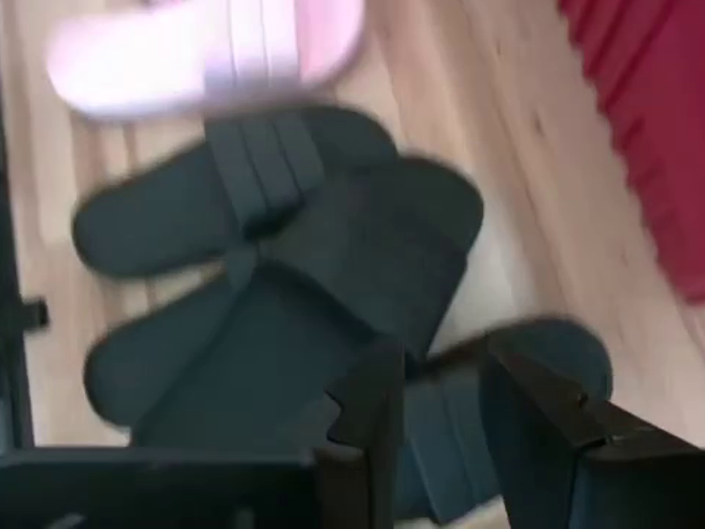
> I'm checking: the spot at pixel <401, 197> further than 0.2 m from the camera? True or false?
True.
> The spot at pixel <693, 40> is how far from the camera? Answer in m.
From where the picture was taken, the spot at pixel <693, 40> is about 0.22 m away.
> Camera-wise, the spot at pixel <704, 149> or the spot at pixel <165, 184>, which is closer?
Of the spot at pixel <704, 149> and the spot at pixel <165, 184>, the lower depth value goes to the spot at pixel <704, 149>.
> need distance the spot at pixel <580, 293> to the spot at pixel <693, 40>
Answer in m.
As the crow flies, the spot at pixel <580, 293> to the spot at pixel <693, 40> is 0.17 m.
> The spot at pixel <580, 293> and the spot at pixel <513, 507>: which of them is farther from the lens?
Out of the spot at pixel <580, 293> and the spot at pixel <513, 507>, the one further from the camera is the spot at pixel <580, 293>.
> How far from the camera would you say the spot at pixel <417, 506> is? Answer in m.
The spot at pixel <417, 506> sits 0.26 m from the camera.
